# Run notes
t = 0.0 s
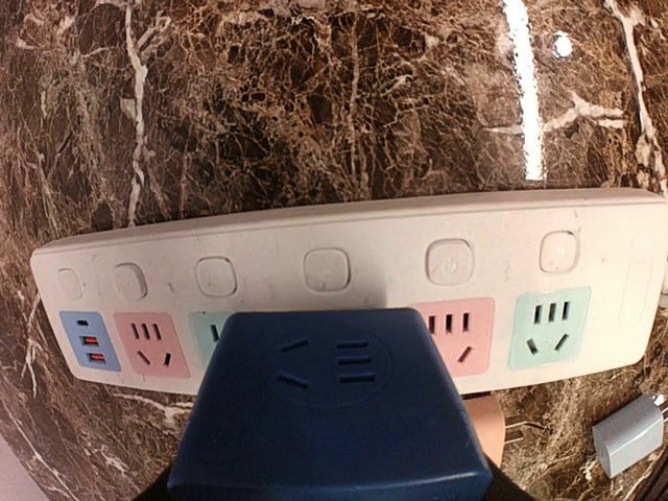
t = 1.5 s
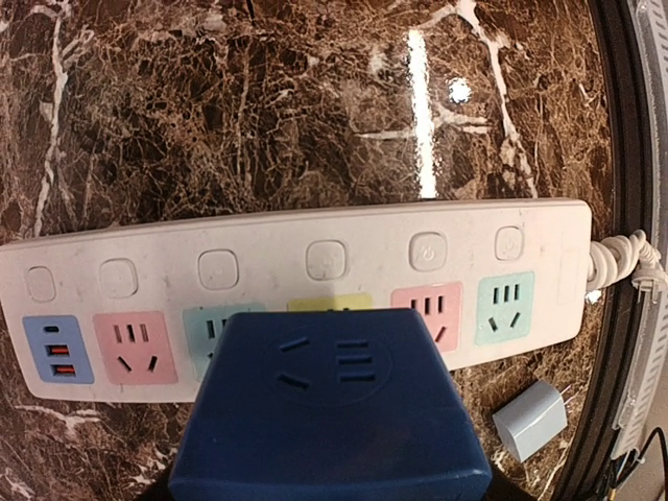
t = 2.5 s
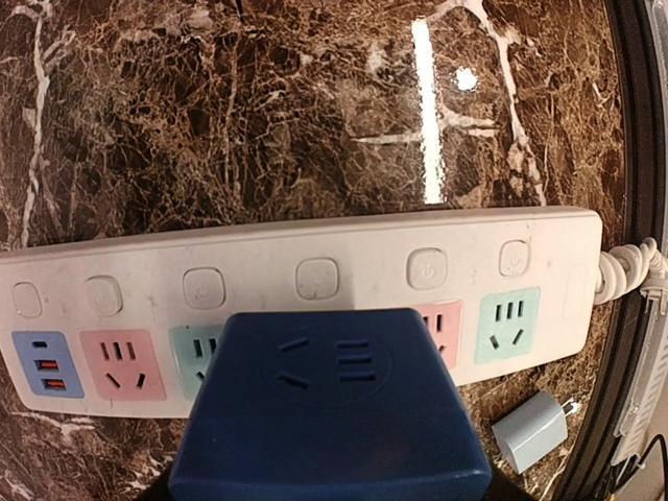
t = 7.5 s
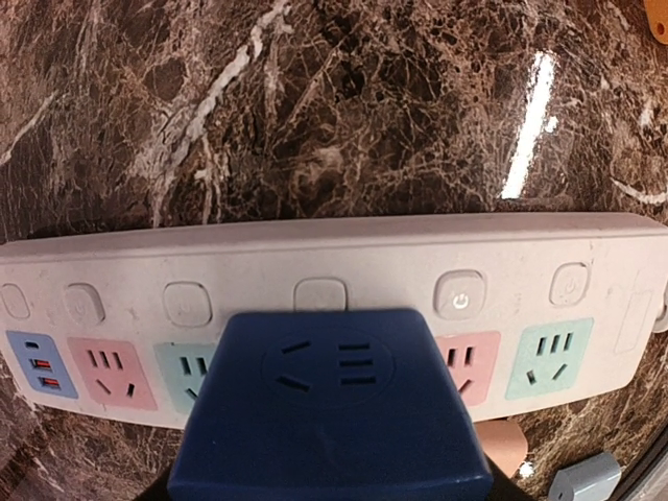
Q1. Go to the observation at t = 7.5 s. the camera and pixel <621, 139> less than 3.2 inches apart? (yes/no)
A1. No.

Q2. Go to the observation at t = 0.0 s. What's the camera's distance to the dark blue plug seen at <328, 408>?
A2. About 2.6 inches.

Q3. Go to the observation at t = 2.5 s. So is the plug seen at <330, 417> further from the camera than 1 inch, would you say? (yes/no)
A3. Yes.

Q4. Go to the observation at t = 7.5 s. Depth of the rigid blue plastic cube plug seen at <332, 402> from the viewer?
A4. About 2.7 inches.

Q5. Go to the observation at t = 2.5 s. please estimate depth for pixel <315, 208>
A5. About 6.0 inches.

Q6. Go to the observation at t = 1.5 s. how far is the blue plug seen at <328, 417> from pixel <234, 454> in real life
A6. About 0.8 inches.

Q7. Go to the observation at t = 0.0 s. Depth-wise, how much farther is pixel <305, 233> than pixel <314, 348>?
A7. About 1.3 inches.

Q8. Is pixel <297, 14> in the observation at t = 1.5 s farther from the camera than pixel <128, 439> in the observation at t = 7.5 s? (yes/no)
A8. No.

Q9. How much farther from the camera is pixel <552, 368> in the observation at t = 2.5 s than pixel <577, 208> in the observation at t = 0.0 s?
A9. 3.6 inches.

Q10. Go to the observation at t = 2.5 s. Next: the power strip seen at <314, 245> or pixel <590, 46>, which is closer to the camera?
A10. The power strip seen at <314, 245>.

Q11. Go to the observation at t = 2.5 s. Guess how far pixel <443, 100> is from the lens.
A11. About 5.9 inches.

